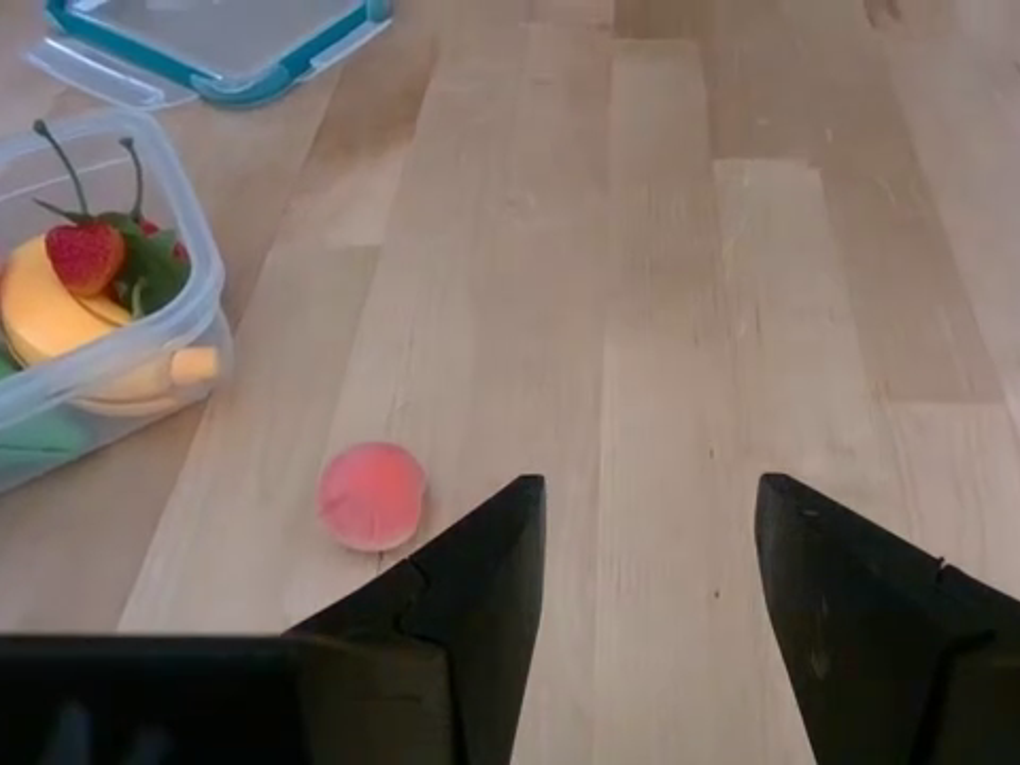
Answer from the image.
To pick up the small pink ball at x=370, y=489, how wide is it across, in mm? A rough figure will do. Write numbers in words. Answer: thirty millimetres
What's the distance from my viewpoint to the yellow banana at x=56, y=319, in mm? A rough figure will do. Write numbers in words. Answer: two hundred twenty-two millimetres
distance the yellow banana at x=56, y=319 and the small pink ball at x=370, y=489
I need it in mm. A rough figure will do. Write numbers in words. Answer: one hundred twenty-four millimetres
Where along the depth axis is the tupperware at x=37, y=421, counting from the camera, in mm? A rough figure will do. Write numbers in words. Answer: two hundred six millimetres
